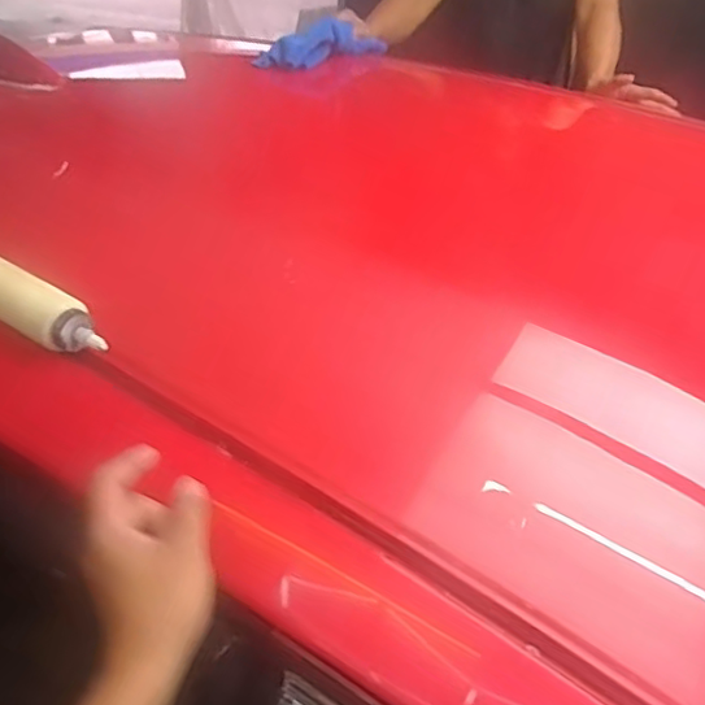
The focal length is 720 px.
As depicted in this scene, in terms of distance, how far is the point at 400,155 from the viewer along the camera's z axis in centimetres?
170.4

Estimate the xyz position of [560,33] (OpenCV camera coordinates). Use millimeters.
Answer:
(468, -721, 1645)

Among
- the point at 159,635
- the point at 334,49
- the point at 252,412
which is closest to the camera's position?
the point at 159,635

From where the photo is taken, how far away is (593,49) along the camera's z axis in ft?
4.65

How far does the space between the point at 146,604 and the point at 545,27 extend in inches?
62.82

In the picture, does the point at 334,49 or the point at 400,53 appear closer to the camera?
the point at 334,49

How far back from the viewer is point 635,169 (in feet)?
5.37

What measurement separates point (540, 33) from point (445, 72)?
225 mm

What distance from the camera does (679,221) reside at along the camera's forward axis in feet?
5.35

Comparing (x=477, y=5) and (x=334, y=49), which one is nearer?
(x=334, y=49)

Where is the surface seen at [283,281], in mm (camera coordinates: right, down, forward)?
(-158, -163, 1647)

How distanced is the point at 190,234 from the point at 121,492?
1167 millimetres

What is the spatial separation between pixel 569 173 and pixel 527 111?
17.3 cm

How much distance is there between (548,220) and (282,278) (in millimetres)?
627

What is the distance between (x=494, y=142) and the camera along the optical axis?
1.69m

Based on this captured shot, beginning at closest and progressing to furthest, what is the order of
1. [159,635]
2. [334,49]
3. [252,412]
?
[159,635]
[334,49]
[252,412]

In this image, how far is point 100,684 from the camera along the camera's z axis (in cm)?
43.2

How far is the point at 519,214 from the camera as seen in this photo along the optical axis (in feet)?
5.54

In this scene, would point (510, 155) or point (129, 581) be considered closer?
point (129, 581)

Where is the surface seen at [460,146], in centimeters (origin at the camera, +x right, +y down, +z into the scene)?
(25.0, -48.0, 169.0)

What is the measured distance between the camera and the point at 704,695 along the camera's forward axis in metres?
1.14

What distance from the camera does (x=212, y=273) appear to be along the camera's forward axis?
5.413ft

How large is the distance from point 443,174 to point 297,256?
396 mm
